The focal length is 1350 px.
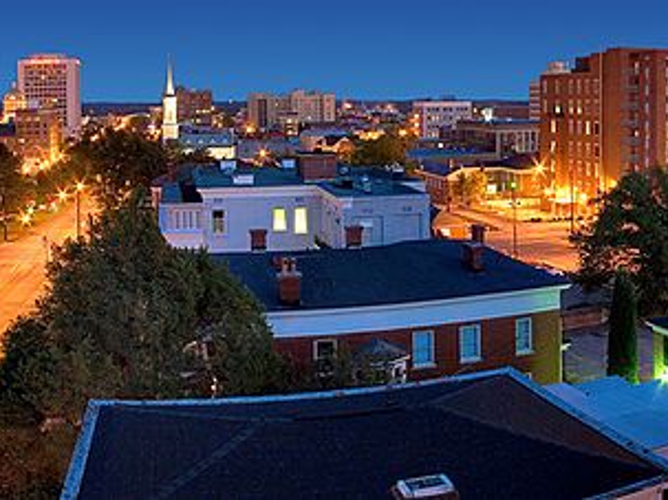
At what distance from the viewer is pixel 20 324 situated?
27171mm

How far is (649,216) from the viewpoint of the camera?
47.3 metres

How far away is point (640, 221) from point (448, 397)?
102 ft

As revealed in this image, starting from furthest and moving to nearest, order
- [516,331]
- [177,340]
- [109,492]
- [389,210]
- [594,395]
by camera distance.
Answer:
[389,210]
[516,331]
[594,395]
[177,340]
[109,492]

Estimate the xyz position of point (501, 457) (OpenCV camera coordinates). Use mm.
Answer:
(1969, 2443, 16008)

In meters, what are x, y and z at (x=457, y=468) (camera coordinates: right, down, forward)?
(1.41, 2.50, 15.53)

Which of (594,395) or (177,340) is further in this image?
(594,395)

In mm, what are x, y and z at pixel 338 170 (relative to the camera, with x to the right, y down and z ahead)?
(165, -3202, 54428)

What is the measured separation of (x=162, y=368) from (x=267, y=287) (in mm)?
9939

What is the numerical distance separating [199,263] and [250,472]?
9.38 m

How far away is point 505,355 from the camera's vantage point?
3186 cm

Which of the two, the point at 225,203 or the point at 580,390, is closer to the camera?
the point at 580,390

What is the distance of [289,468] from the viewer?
1519 centimetres

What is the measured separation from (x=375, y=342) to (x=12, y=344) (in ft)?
26.0

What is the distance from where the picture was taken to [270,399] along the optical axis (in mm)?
17995

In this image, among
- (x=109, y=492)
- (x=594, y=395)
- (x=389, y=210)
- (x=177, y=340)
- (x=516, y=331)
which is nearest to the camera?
(x=109, y=492)

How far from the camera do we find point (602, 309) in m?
49.4

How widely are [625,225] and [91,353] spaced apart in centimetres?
3052

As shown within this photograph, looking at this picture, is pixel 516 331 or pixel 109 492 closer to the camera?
pixel 109 492

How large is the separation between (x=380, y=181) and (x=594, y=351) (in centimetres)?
1070

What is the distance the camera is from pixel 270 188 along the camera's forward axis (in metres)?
48.0

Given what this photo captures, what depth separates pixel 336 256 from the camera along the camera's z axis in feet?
109

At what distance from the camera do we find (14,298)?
55193 mm
